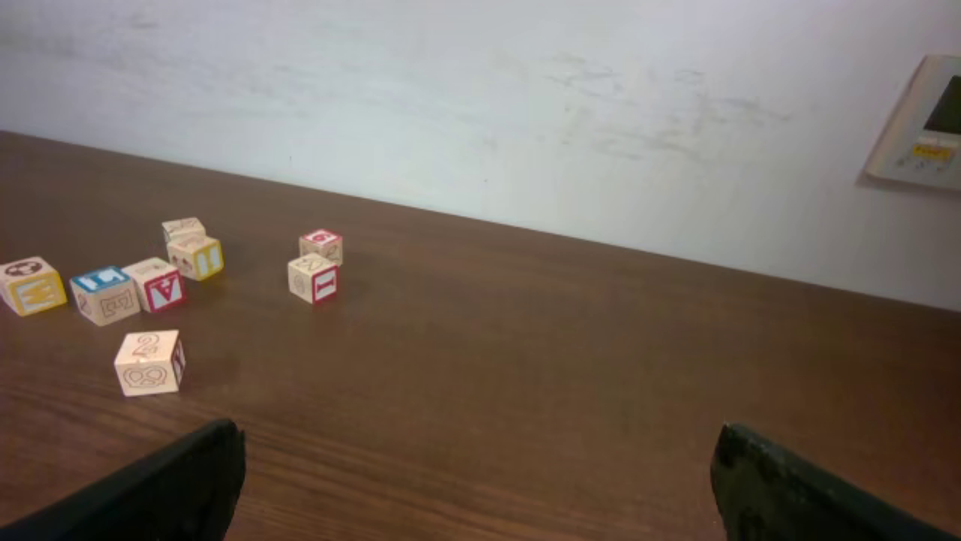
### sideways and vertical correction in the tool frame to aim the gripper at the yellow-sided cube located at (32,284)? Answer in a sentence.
To center the yellow-sided cube located at (32,284) on the tool axis, the gripper moves 33.3 cm left and 8.9 cm down.

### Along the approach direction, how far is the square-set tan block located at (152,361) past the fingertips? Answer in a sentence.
The gripper's remaining advance to be level with the square-set tan block located at (152,361) is 17.8 cm.

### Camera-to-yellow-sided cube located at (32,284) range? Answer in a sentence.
The yellow-sided cube located at (32,284) sits 36.0 cm from the camera.

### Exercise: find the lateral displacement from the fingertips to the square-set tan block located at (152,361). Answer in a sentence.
The lateral move that lines the hand up with the square-set tan block located at (152,361) is 20.4 cm left.

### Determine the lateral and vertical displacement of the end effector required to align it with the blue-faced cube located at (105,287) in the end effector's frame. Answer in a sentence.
In the gripper's own frame, pointing the fingers straight at the blue-faced cube located at (105,287) calls for a shift of 27.6 cm left and 9.0 cm down.

